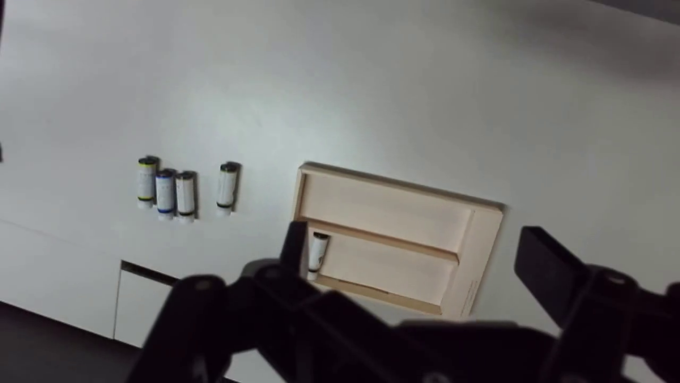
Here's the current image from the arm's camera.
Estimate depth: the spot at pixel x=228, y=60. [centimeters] 54 cm
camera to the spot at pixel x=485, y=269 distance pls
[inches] 23 in
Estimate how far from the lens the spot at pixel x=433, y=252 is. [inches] 23 in
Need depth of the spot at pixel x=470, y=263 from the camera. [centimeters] 56 cm
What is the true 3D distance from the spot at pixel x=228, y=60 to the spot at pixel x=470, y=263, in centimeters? 44 cm
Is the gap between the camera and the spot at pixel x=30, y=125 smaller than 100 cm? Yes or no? Yes
